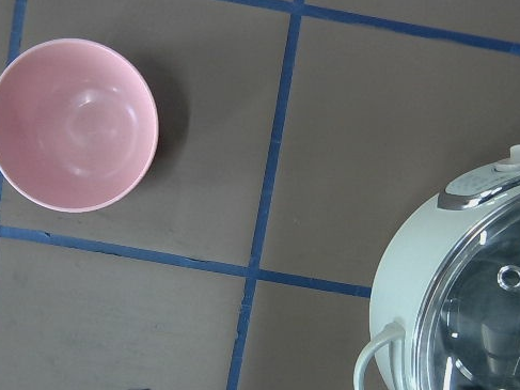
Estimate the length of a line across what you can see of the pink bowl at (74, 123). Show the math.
Physical size: about 13.5 cm
Opposite edges: (72, 39), (72, 212)
Apparent size = 212 - 39 = 173 px
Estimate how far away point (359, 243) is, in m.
0.453
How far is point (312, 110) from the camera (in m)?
0.443
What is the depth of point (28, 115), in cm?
41.6
